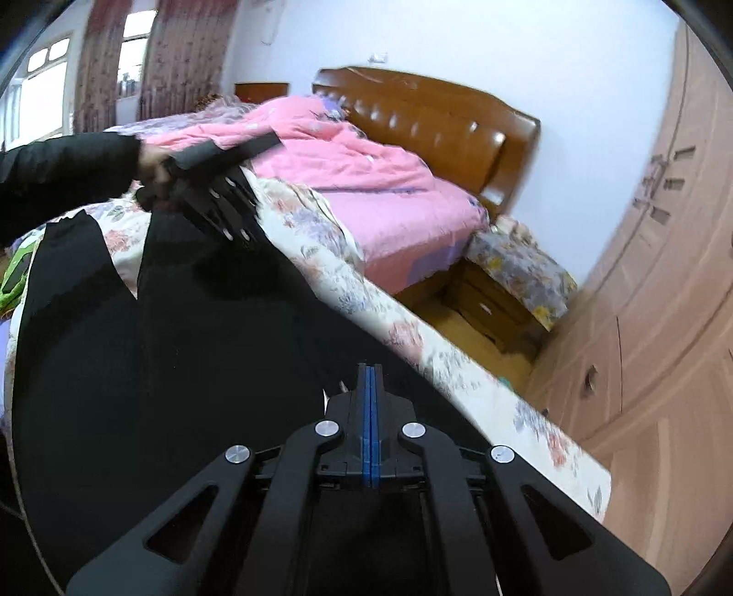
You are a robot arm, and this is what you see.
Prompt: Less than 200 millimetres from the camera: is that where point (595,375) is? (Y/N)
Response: N.

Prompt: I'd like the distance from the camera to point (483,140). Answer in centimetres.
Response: About 114.8 centimetres.

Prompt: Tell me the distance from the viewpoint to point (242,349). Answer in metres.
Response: 0.264 metres, roughly.

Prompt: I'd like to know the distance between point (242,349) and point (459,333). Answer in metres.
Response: About 1.230 metres.

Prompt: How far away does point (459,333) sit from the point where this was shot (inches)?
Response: About 53.2 inches.

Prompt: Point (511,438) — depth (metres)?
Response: That's 0.265 metres.

